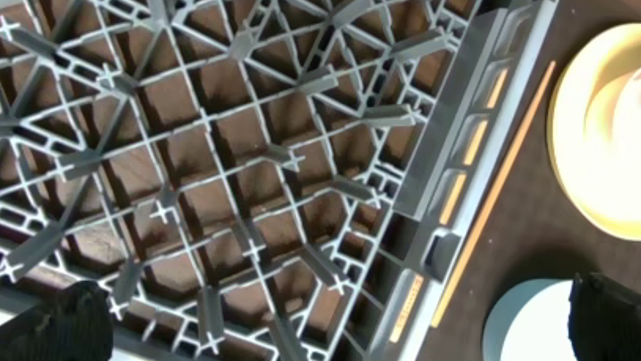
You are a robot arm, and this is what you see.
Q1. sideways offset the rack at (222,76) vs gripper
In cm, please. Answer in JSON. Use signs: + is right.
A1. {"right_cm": -7.8}

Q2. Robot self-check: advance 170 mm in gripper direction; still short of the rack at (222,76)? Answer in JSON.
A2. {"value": true}

